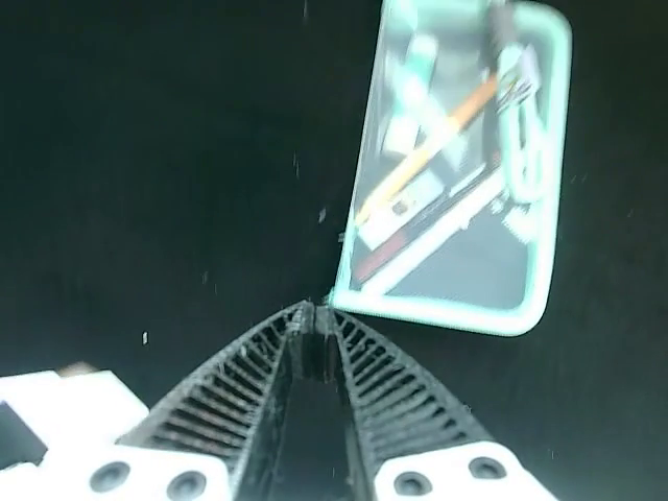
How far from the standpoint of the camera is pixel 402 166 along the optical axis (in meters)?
0.33

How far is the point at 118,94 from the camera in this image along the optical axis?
0.40 meters

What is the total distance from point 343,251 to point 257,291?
68 mm

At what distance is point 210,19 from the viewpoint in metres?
0.40

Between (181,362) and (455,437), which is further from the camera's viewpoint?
(181,362)

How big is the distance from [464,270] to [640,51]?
0.19 meters

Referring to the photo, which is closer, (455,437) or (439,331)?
(455,437)

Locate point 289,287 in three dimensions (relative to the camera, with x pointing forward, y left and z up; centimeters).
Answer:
(33.1, 2.8, -3.1)

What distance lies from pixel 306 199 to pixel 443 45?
15.1cm

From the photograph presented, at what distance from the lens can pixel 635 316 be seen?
28.6cm

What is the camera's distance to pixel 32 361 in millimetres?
354

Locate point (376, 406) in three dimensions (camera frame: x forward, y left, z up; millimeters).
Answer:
(94, -9, -32)

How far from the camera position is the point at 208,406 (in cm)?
9.6

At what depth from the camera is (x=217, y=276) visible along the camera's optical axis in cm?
34.4

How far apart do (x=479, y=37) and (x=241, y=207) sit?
0.21m

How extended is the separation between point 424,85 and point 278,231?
149 millimetres

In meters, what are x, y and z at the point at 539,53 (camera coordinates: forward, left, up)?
(0.331, -0.146, 0.132)

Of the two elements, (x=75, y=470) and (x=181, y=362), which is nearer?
(x=75, y=470)

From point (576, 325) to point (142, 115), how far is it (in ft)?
1.16

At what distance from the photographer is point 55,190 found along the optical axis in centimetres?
38.5

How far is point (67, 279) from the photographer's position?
366mm
